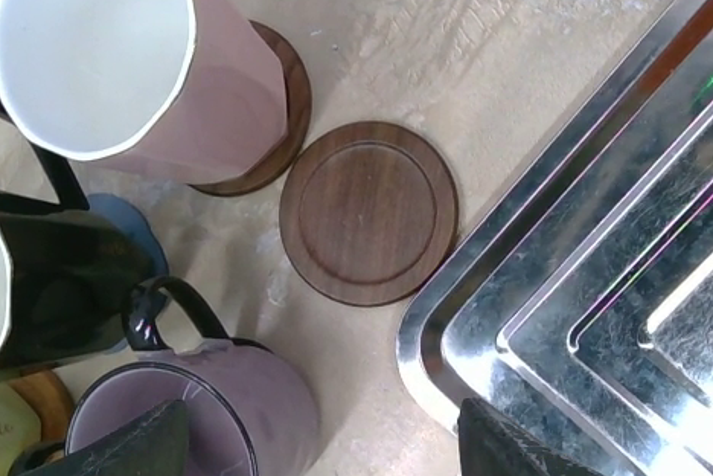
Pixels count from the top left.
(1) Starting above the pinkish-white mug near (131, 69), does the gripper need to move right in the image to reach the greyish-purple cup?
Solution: Yes
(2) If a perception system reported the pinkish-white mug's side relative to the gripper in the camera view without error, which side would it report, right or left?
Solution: Left
